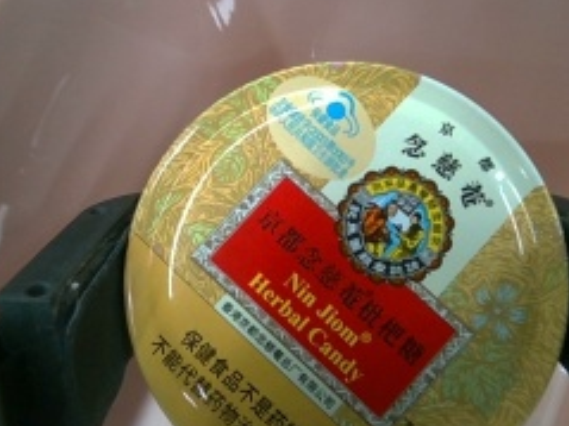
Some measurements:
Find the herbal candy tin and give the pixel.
346,267
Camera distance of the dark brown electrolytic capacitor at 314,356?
No dark brown electrolytic capacitor in view, so I can't say.
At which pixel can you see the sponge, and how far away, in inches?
The camera can't see the sponge from here.
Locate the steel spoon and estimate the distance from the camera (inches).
This image doesn't seem to have a steel spoon in it.
